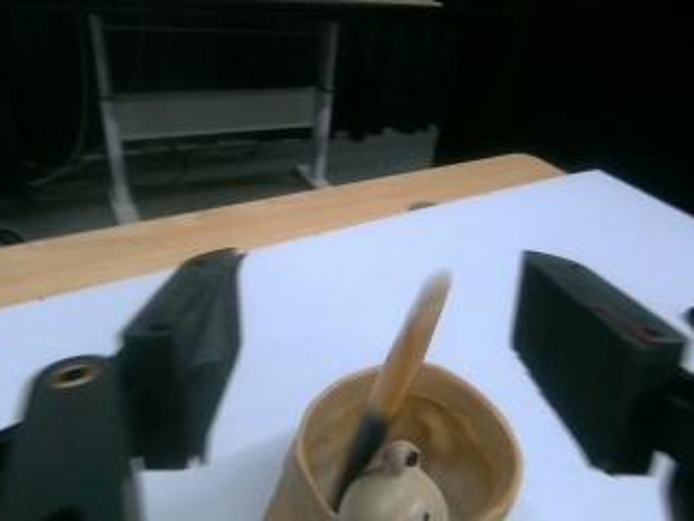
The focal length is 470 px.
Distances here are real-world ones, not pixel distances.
Measured point to point, the spot at (512, 298) and the spot at (309, 478) are 0.26 meters apart.
Looking through the camera, the spot at (512, 298) is about 0.36 meters away.
Looking through the camera, the spot at (96, 185) is about 1.67 meters away.
